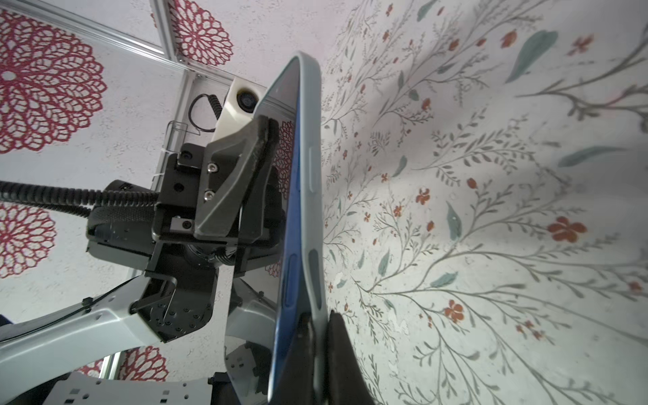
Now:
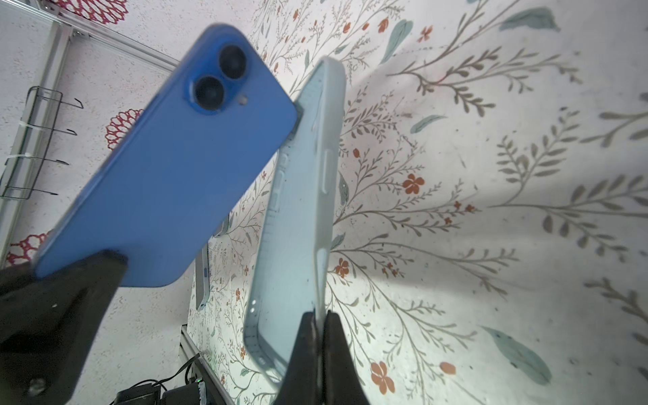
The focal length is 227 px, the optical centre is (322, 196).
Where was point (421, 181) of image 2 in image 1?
[581, 228]
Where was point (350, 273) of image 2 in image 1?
[466, 320]
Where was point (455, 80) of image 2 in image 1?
[640, 102]
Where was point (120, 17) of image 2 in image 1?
[227, 59]
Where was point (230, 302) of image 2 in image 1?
hidden
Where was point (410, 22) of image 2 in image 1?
[552, 32]
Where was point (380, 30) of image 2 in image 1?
[503, 45]
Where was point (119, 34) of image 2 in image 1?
[225, 72]
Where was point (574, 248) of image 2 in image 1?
out of view
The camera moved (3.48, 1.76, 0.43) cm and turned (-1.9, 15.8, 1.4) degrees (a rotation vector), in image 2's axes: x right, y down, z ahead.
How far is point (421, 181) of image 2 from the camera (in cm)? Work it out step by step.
Same point in image 1: (581, 228)
Lens distortion: small
Corrected for the turn = (581, 228) rotated by (1.9, -15.8, -1.4) degrees = (469, 210)
Parallax in x = 469 − 421 = 48 px
Pixels from centre = 469 − 322 = 147 px
Depth = (focal length × move right − pixels from centre × move ahead) / parallax = (227 × 3.48 − 147 × 0.43) / 48 = (789.96 − 63.21) / 48 = 726.75 / 48 = 15.1 cm
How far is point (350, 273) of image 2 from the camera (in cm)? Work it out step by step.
Same point in image 1: (466, 320)
Lens distortion: small, but non-square pixels can throw off triangulation
Estimated depth ≈ 18.5 cm
